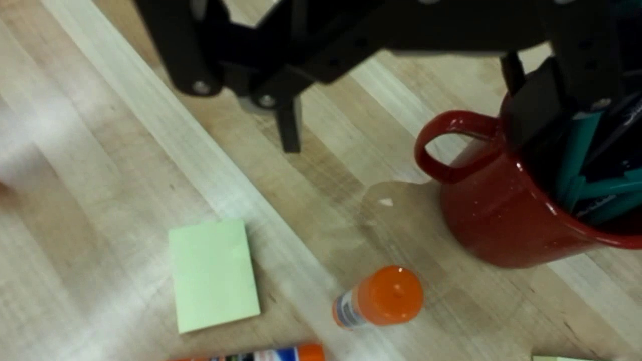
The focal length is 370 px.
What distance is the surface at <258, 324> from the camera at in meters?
0.226 m

